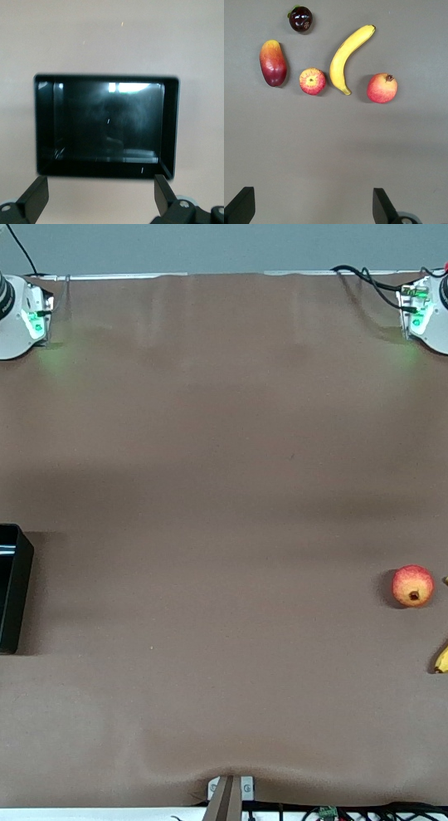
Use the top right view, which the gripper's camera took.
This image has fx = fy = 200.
1. Can you confirm the apple at (312, 81) lies to the right of the end effector? Answer yes or no.
no
2. What's the distance to the banana at (339, 59) from the camera position (centimetres)?
approx. 52.4cm
3. Relative to the TCP, is the banana at (339, 59) off to the right? Answer yes or no.
yes
4. How much more must the gripper move forward for its fingers to be level with the apple at (312, 81) (centimetres)?
approx. 36.2cm
5. To point directly at the banana at (339, 59), which way does the arm need to shift in the wrist camera view, upward or downward?
up
